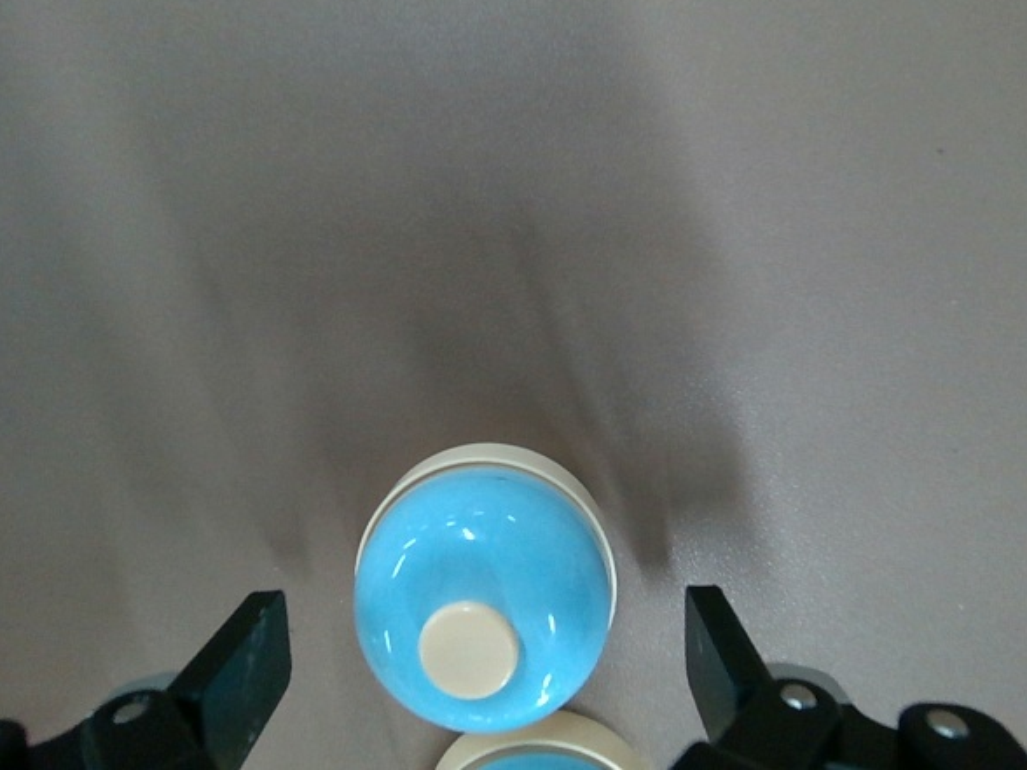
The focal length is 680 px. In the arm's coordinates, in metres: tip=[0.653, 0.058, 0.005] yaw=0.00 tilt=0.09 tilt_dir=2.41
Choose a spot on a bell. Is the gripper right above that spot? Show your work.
Bell: pixel (484, 596)
Spot straight below the gripper: (487, 599)
Gap right in the image: about 0.003 m
Gap up in the image: about 0.013 m
Image right, in the arm's axes = (cos(yaw), sin(yaw)) = (cos(0.00), sin(0.00)) = (1.000, 0.000)
Image up, in the arm's axes = (-sin(yaw), cos(yaw)) = (0.000, 1.000)
Move = gap right * image right + gap up * image up = 0.003 * (1.000, 0.000) + 0.013 * (0.000, 1.000) = (0.003, 0.013) m
Goal = tip + move = (0.653, 0.058) + (0.003, 0.013) = (0.656, 0.071) m
Distance to move = sqrt(0.003^2 + 0.013^2) = 0.013 m
Lined up (within 0.02 m)? 0.013 < 0.02, so yes
